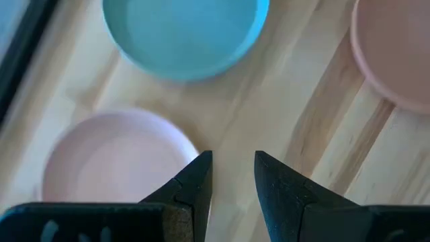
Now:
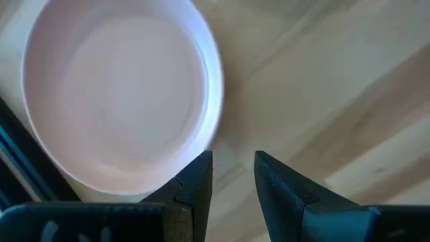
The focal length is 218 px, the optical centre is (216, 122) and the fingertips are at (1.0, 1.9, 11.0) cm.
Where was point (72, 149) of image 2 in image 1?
out of view
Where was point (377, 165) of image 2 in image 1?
[328, 171]
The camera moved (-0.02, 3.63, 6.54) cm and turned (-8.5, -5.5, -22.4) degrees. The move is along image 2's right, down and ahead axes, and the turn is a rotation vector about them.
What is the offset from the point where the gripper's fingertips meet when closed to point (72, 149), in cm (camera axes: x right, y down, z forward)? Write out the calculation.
In image 1: out of view, so can't triangulate
Depth by eye ≈ 22.3 cm
Right of the camera ≈ -14.9 cm
Down from the camera ≈ 2.8 cm
From the fingertips = (right, down, depth) - fingertips = (-14.9, 2.8, 22.3) - (1.0, 1.9, 11.0) = (-15.9, 0.9, 11.3) cm
Would closing now pinch that exact spot? no
